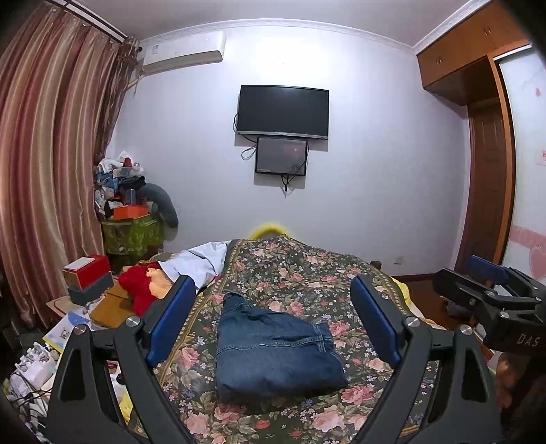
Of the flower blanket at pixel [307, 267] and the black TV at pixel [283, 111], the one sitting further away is the black TV.
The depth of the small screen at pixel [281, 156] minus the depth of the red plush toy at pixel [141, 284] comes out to 1.02 m.
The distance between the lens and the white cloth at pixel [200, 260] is 0.90 m.
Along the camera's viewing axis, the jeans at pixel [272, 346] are 0.39 m out.
